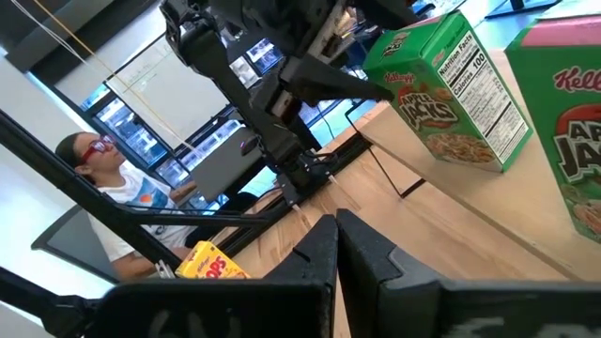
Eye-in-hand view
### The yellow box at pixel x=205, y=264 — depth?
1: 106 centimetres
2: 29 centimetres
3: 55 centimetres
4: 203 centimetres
3

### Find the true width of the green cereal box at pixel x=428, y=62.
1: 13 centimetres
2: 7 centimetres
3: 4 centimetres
2

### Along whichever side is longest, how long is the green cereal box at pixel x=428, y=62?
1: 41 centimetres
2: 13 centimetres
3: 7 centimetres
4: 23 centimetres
2

